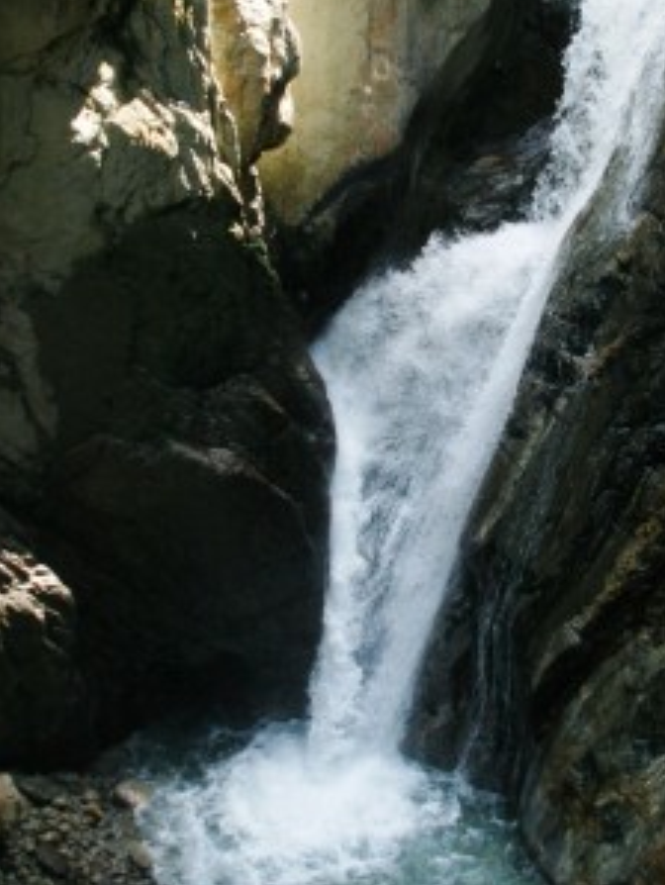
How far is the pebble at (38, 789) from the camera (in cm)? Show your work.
Endpoints: (19, 790), (61, 790)
Real size ~ 26.9 cm
Size in pixels = 61 - 19 = 42 px
Focal length ~ 1140 px
Depth = focal length * real size / size in pixels = 1140 * 26.9 / 42 = 730.1 cm
